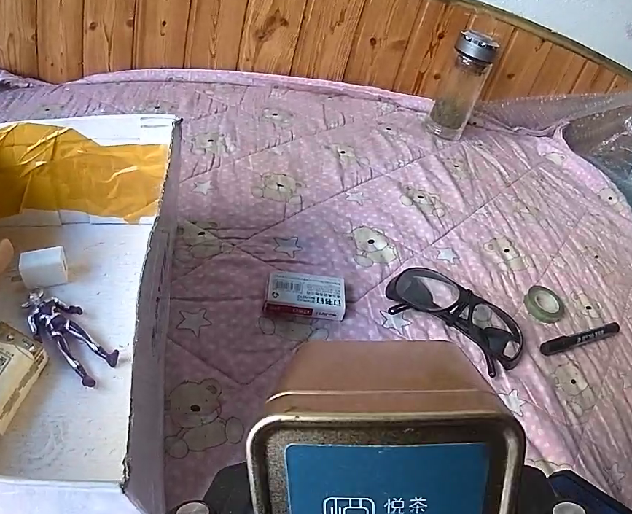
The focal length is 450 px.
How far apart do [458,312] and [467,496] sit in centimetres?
35.3

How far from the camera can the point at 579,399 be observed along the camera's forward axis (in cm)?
36.4

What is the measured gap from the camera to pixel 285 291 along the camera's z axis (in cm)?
38.3

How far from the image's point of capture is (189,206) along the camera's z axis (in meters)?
0.466

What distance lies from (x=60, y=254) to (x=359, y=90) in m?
0.570

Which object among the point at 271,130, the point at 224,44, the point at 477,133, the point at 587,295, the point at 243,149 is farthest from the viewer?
the point at 477,133

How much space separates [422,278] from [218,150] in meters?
0.303

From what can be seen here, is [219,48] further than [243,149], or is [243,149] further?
[219,48]

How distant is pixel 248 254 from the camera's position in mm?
429

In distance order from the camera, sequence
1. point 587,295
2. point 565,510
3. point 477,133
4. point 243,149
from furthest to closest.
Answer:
point 477,133 > point 243,149 > point 587,295 > point 565,510

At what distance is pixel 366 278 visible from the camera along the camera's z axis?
1.426 feet

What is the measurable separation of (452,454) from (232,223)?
411 mm

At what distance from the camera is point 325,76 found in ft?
2.433

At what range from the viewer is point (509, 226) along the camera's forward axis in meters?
0.555

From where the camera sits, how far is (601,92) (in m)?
0.774

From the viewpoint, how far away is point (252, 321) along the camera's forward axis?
0.372m

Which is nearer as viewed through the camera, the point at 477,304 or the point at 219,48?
the point at 477,304

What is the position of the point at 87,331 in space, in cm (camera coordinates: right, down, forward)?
(-19.1, 5.5, 33.3)

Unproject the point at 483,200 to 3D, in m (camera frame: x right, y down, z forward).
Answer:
(0.230, -0.083, 0.589)

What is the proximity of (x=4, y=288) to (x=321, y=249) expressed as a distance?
31.6 cm

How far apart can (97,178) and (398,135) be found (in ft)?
1.508

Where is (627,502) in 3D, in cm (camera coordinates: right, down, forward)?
(27.5, 21.5, 28.2)

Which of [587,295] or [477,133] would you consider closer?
[587,295]
